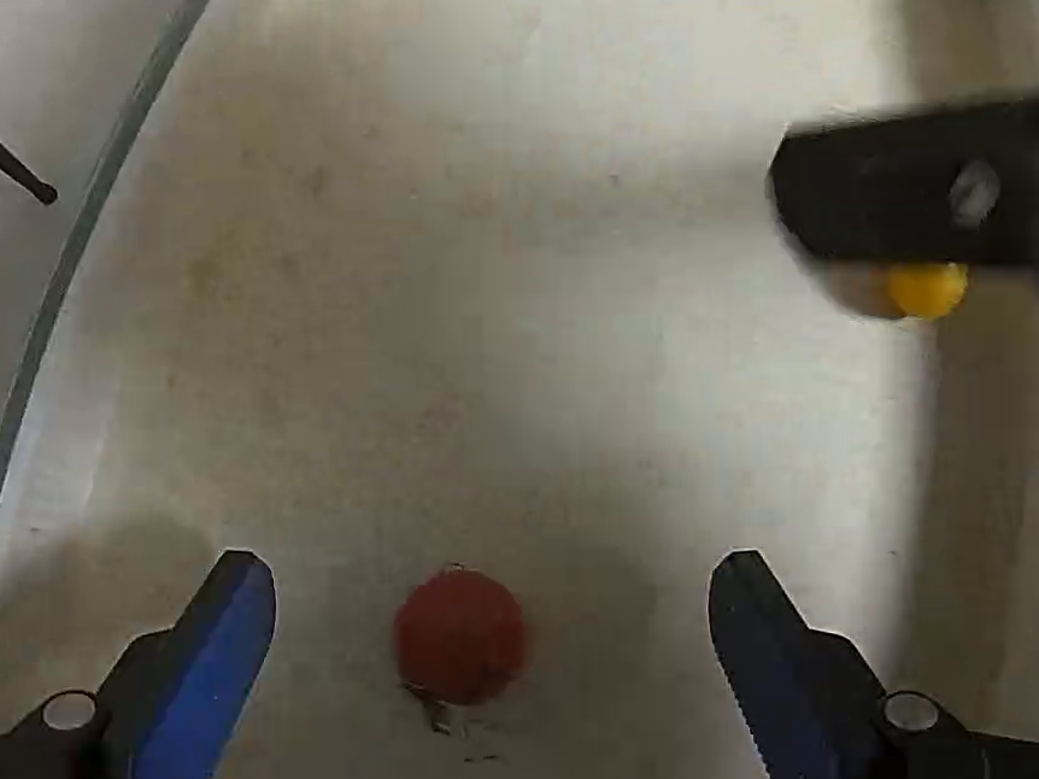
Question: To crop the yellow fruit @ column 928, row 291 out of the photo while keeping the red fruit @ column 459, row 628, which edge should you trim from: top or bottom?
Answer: top

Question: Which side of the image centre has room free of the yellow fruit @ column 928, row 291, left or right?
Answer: left

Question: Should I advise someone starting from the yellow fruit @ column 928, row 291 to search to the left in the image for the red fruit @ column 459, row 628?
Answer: yes

